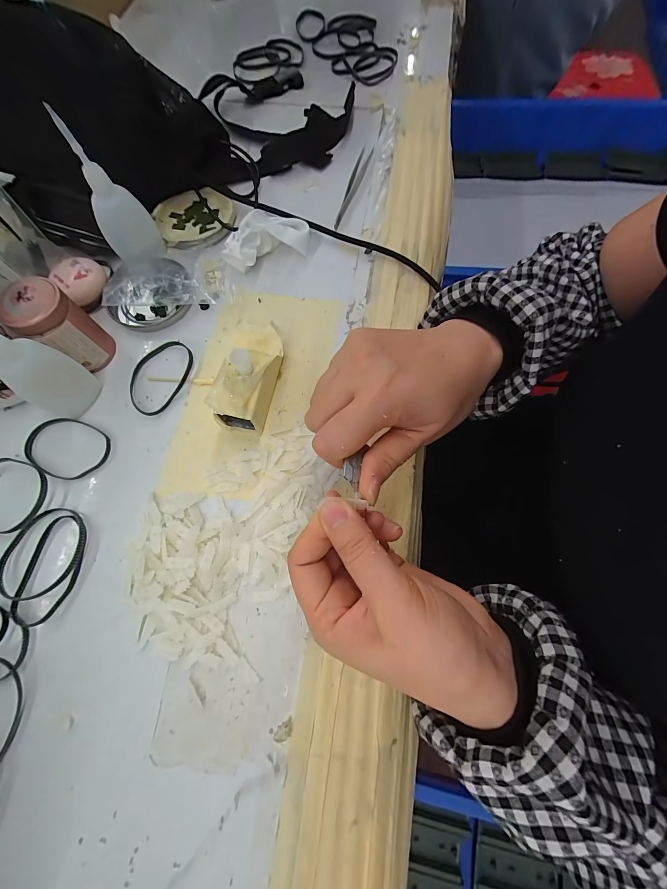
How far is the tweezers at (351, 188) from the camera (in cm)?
35.2
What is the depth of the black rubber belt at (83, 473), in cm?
26.5
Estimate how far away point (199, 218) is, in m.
0.334
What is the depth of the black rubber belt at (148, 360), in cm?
28.4
